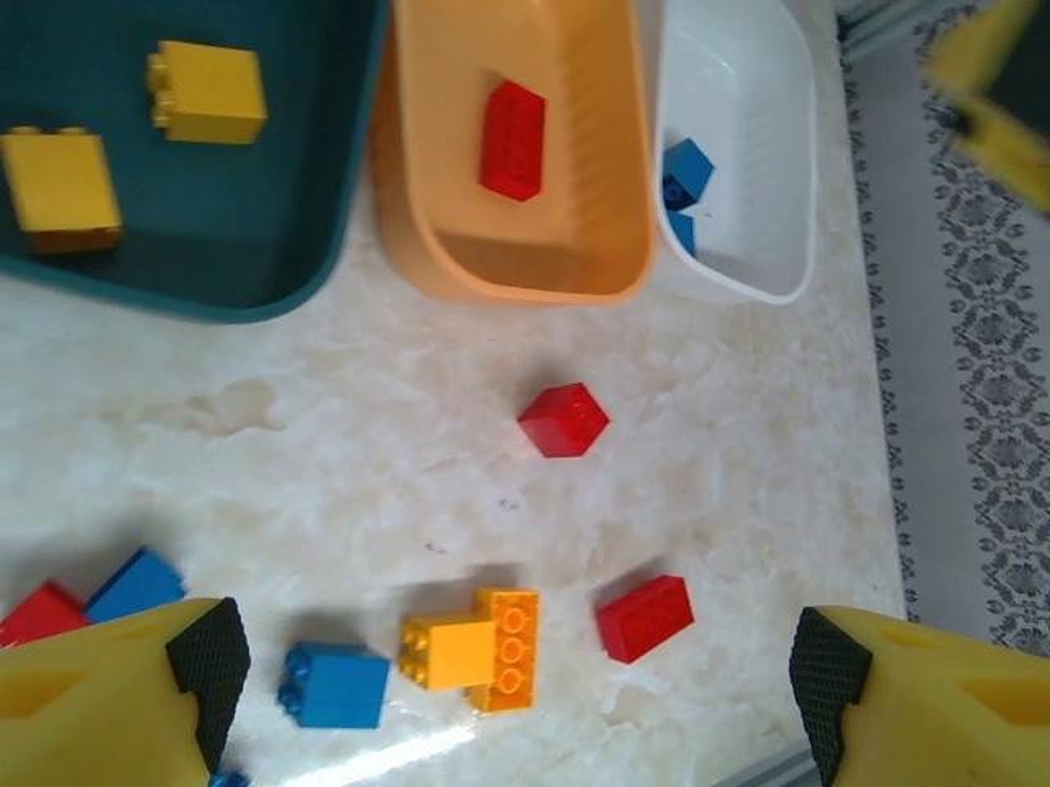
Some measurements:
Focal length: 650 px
- the red lego width, estimated: 3.6 cm.
- the red lego long side: 6.8 cm.
